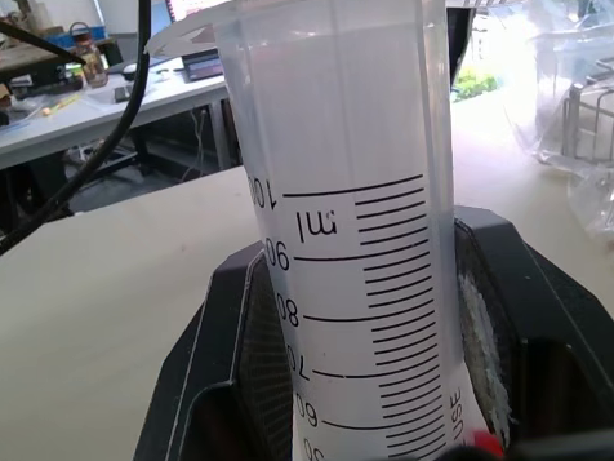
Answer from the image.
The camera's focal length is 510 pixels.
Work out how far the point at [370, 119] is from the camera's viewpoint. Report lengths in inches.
2.8 inches.
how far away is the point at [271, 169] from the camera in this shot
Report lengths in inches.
3.0 inches.
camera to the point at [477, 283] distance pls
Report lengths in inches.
2.9 inches.
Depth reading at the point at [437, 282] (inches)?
3.2 inches.
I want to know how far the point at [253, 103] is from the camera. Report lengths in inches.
3.0 inches.
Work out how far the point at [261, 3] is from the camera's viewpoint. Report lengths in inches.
2.7 inches.
